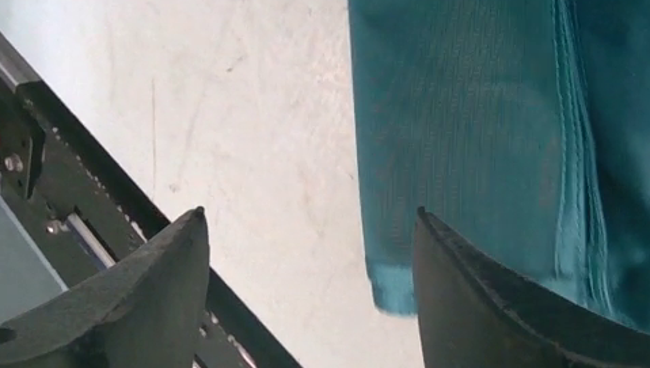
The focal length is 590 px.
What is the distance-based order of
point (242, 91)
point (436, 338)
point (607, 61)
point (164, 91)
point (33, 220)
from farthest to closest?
point (33, 220)
point (164, 91)
point (242, 91)
point (607, 61)
point (436, 338)

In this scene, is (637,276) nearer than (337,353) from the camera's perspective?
Yes

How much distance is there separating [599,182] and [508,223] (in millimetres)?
32

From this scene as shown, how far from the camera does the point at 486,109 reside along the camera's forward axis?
185mm

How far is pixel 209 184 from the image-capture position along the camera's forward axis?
11.96 inches

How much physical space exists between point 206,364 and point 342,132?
7.54 inches

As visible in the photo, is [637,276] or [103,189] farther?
[103,189]

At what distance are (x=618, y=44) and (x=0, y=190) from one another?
18.39 inches

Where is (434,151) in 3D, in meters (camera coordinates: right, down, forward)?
(0.037, -0.011, 0.199)

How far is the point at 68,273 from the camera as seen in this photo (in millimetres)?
435

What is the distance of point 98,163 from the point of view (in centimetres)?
37.4

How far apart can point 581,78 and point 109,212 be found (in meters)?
0.30

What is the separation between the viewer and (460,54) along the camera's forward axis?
18.4 cm

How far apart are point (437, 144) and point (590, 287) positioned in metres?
0.06

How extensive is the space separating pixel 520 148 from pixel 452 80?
0.03 meters

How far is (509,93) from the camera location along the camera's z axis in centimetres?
17.9

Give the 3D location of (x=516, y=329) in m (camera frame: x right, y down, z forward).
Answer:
(0.025, 0.019, 0.079)

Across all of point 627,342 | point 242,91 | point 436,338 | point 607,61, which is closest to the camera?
point 627,342

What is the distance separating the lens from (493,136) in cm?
18.6

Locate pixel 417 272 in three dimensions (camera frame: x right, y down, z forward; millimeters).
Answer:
(22, 21, 140)

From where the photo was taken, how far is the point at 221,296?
1.089 ft

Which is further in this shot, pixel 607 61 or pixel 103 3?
pixel 103 3

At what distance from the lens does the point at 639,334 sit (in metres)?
0.08
